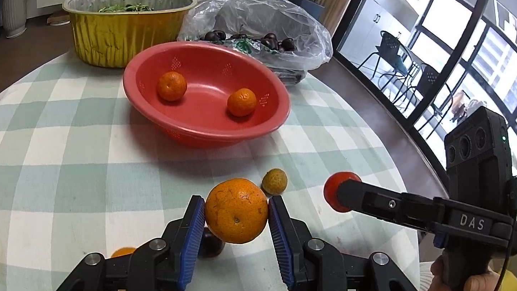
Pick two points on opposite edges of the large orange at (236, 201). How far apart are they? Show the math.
Real size ≈ 3.7 cm
Opposite edges: (236, 178), (236, 243)
Apparent size = 243 - 178 = 65 px
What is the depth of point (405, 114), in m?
1.796
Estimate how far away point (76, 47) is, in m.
0.269
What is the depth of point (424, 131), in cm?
167.0
